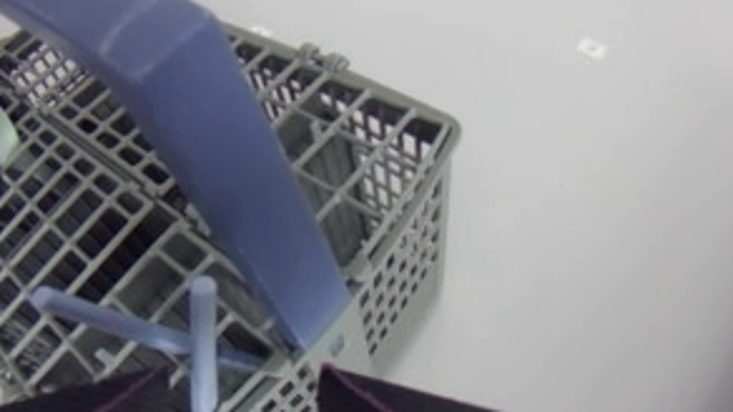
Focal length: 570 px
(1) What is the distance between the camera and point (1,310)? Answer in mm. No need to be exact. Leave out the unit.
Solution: 154
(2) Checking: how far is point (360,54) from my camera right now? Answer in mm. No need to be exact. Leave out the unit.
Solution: 371
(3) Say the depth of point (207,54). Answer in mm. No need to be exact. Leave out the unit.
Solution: 79
